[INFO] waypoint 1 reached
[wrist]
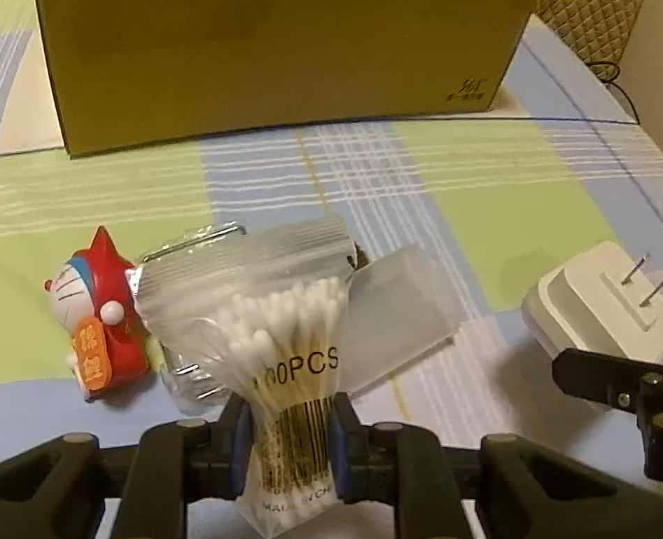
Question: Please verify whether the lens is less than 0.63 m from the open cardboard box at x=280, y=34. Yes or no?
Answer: yes

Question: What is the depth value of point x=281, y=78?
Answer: approx. 0.316 m

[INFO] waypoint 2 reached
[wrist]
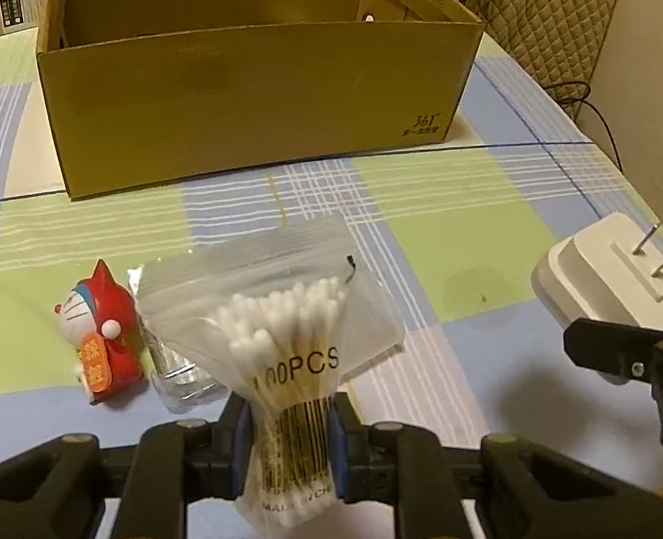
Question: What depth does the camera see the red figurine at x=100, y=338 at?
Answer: approx. 0.249 m

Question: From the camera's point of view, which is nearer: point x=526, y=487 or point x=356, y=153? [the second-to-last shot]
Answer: point x=526, y=487

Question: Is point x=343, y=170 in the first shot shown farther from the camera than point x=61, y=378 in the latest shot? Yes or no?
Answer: yes

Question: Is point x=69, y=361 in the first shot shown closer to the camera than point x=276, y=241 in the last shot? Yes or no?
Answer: no

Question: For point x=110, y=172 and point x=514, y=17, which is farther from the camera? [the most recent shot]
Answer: point x=514, y=17

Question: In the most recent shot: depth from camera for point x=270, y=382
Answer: approx. 0.132 m

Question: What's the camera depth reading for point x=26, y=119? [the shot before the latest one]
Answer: approx. 0.319 m

